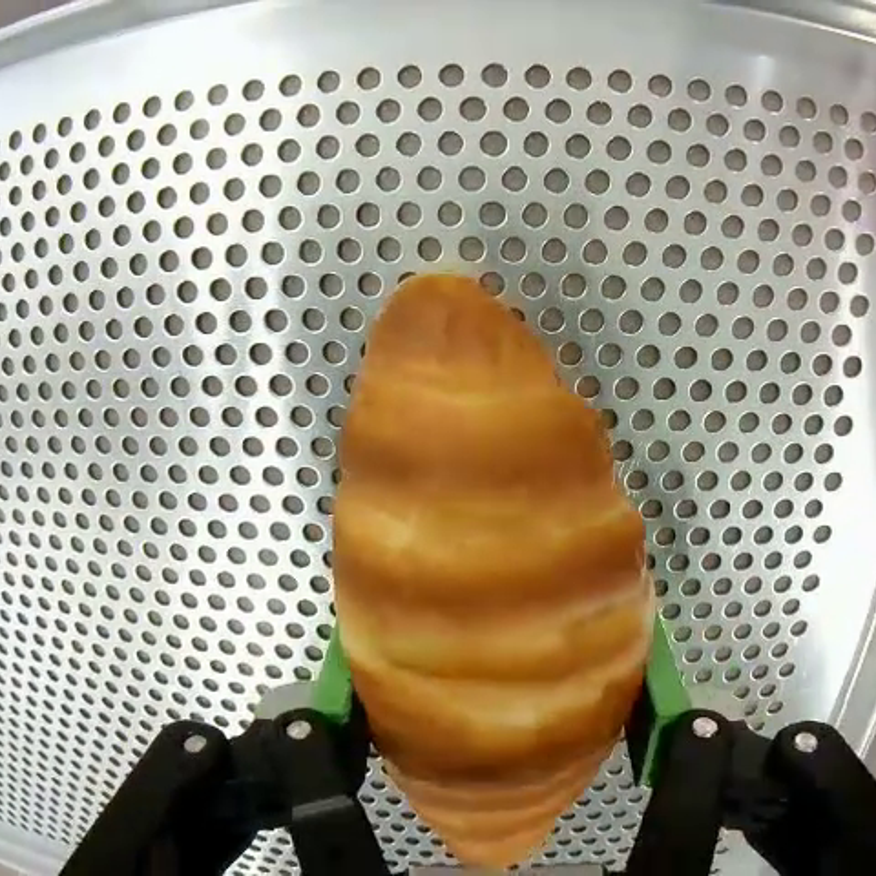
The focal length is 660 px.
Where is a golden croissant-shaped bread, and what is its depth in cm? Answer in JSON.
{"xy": [493, 584], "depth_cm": 10.1}
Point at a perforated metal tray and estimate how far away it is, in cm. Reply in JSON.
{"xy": [729, 201], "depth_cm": 12.3}
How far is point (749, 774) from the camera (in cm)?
9.1
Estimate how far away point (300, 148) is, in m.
0.120
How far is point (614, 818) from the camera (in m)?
0.183
